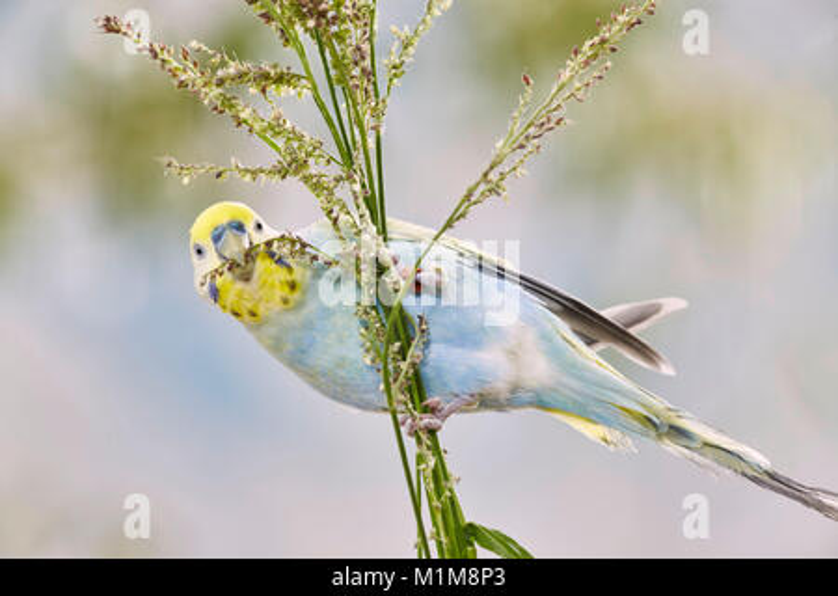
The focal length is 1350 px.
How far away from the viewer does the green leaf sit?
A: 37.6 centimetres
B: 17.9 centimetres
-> A
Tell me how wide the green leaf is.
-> 0.6 centimetres
